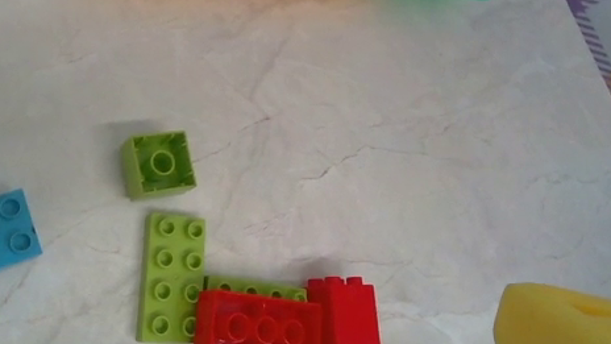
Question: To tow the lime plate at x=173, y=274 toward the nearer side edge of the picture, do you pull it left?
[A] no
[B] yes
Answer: [B]

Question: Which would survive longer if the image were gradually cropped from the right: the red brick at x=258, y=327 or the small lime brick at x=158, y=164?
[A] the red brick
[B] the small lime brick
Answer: [B]

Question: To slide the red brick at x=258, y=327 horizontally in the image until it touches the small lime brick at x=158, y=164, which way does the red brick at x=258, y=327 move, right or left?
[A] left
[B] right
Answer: [A]

